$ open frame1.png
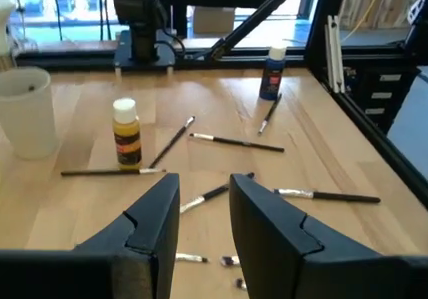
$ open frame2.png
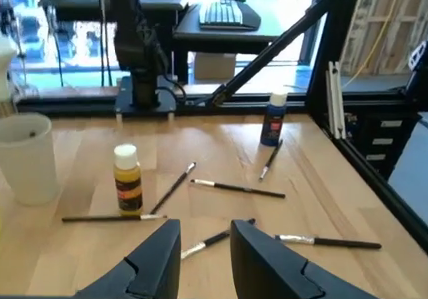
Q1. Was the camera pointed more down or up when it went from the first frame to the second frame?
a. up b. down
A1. a

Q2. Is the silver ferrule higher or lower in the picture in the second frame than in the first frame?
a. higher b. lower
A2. b

